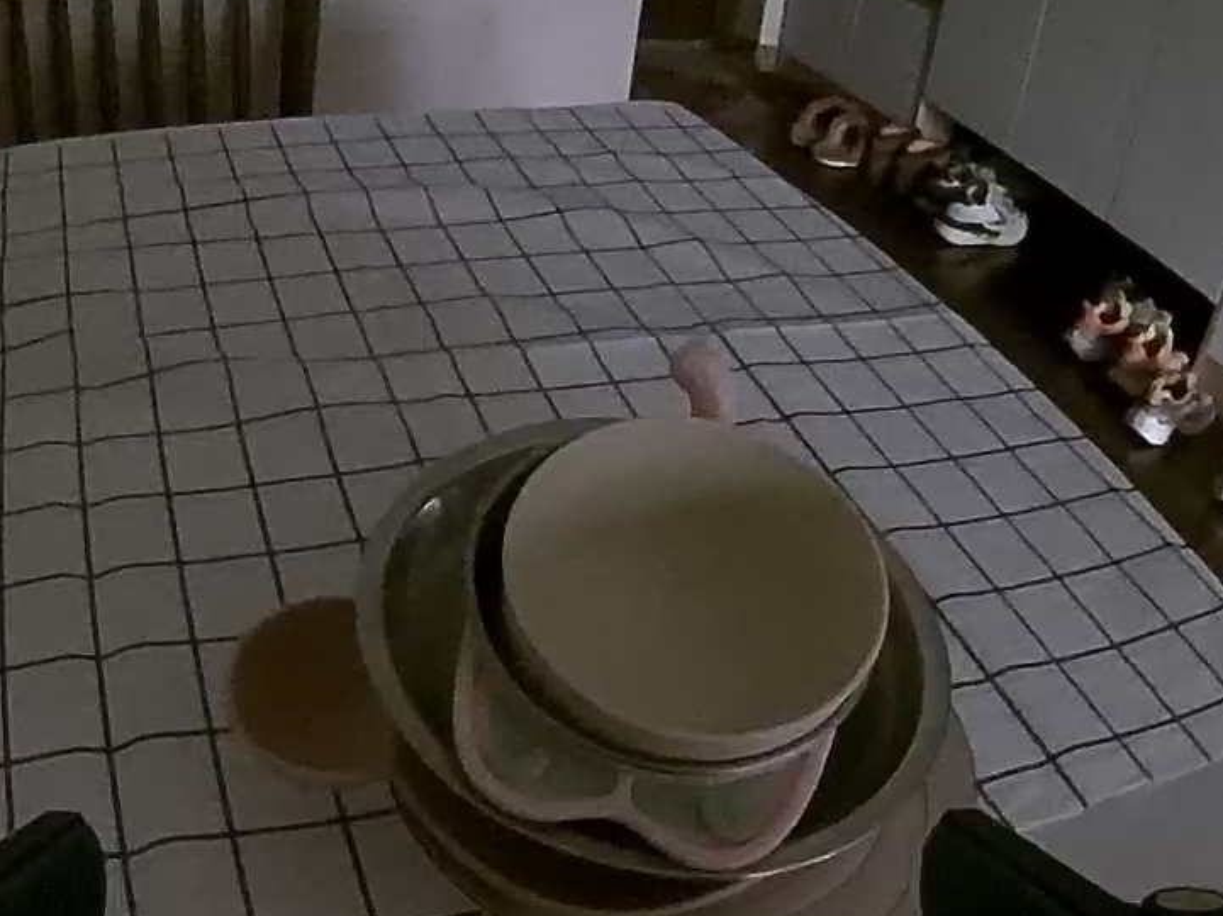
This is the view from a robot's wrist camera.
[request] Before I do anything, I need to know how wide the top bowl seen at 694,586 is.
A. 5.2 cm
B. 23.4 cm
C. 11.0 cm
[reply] C.
